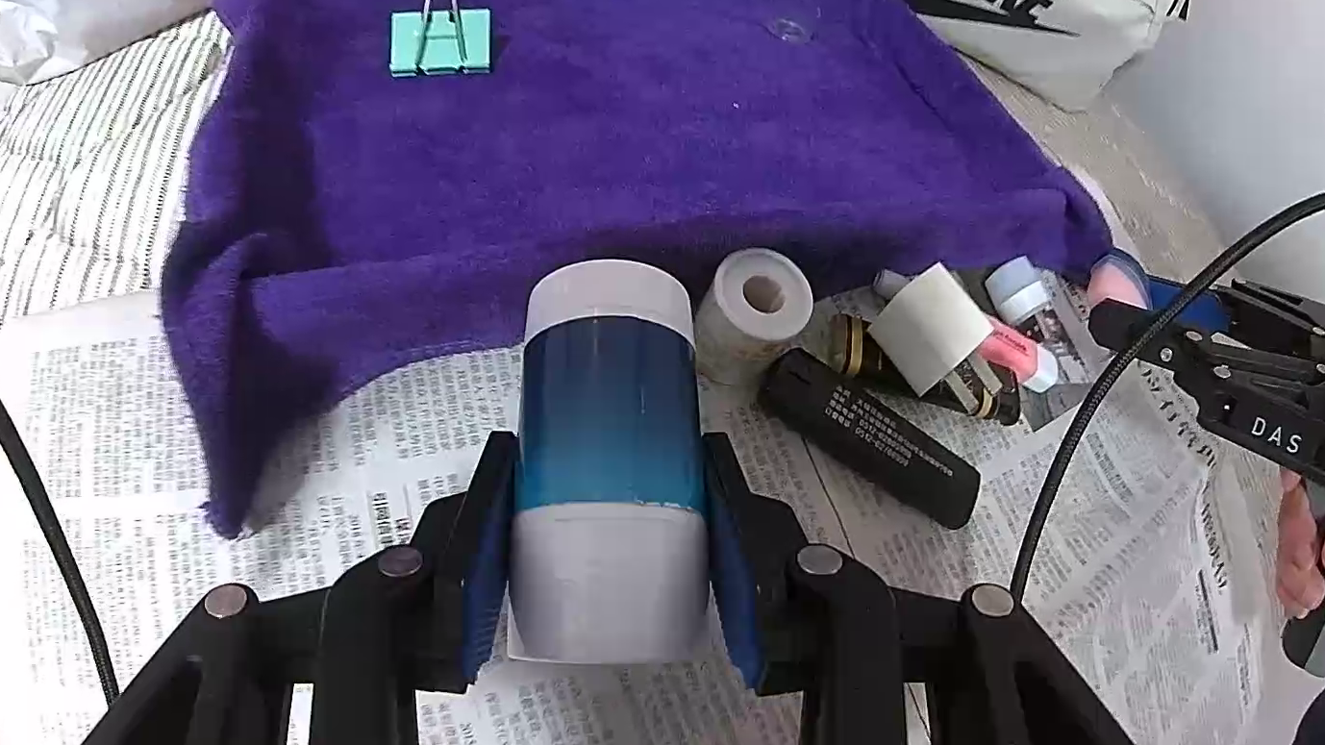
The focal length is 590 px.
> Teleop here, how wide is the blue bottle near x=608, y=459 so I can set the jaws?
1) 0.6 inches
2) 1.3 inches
2
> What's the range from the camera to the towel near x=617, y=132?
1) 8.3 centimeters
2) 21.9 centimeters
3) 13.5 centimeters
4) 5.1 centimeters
2
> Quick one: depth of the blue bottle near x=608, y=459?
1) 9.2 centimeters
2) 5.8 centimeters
1
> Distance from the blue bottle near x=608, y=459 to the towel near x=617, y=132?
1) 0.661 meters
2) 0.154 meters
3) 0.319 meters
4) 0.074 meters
2
